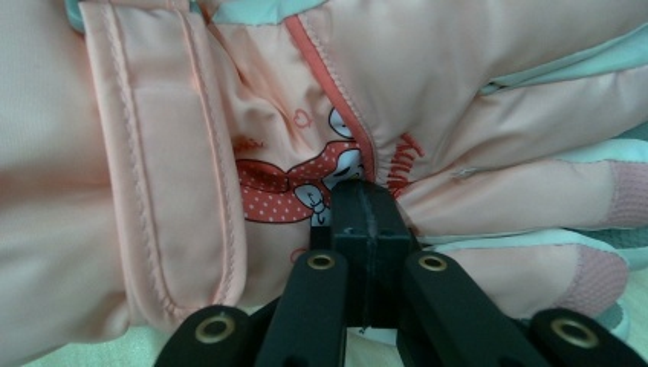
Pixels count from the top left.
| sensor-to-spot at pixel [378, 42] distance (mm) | 78 |
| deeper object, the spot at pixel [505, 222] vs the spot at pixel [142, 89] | spot at pixel [505, 222] |
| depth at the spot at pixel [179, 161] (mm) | 73 |
